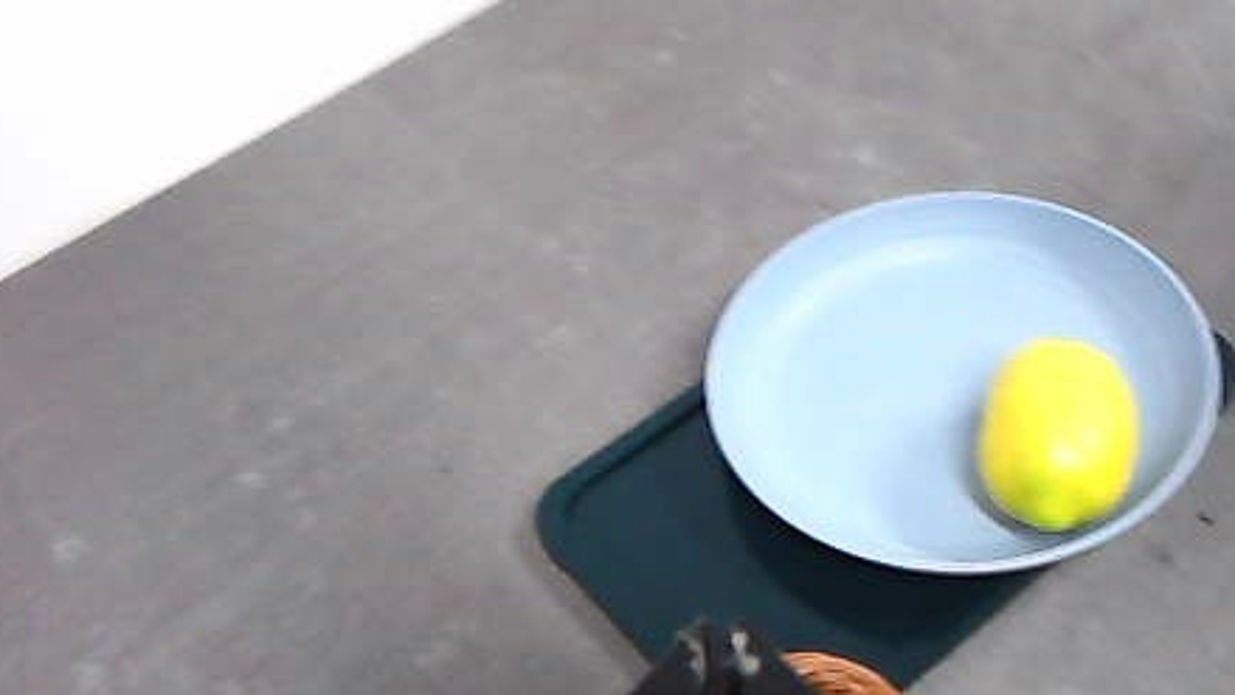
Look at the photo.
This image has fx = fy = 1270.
The lemon @ 1059,417 width? A rough figure will do. Reply in plain English.

The physical width of the lemon @ 1059,417 comes out to 6cm.

How wide should I open the fingers to get around the plate @ 865,336? A rough figure will do. Reply in plain English.

The plate @ 865,336 has a width of 20cm.

How do the lemon @ 1059,417 and the plate @ 865,336 compare, which is closer to the camera? Reply in plain English.

Of the lemon @ 1059,417 and the plate @ 865,336, the lower depth value goes to the lemon.

